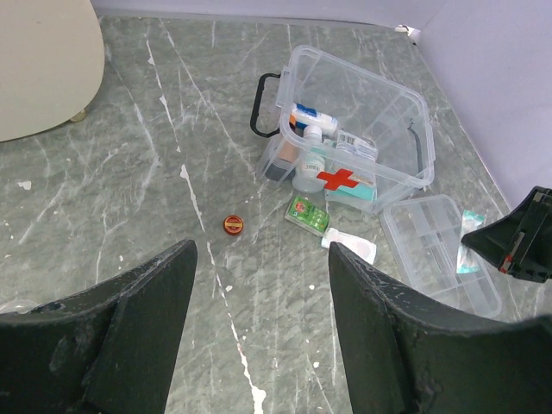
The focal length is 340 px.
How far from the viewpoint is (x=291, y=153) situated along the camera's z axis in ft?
1.358

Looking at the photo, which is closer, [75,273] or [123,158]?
[75,273]

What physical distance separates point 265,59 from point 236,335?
45.4 centimetres

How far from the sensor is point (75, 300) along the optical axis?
8.2cm

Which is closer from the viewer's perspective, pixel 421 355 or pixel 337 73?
pixel 421 355

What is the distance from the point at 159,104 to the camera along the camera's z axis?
48.0 centimetres

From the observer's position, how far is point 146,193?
1.388ft

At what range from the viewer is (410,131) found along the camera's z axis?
0.515 metres

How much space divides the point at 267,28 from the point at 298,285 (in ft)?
1.559

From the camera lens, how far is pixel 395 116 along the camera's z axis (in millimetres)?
531

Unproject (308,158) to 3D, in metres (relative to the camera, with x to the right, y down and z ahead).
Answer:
(0.041, -0.063, 0.419)

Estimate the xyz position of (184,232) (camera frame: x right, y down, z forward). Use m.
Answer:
(-0.113, 0.029, 0.420)

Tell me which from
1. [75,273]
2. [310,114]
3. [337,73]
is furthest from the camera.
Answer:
[310,114]

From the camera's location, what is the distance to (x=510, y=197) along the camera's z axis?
716mm

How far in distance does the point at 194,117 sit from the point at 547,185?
2.211 ft

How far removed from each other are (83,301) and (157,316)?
0.028 meters

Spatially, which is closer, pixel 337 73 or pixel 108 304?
pixel 108 304

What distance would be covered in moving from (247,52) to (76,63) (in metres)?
0.320

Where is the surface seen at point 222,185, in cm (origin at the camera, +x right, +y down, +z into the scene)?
(-7.3, -3.3, 46.5)

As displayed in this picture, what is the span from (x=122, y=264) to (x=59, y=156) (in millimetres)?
156

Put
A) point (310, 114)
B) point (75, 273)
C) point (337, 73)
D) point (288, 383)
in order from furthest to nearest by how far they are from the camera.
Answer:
point (310, 114)
point (337, 73)
point (288, 383)
point (75, 273)

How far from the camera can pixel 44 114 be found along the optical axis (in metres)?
0.368

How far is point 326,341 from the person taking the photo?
428mm
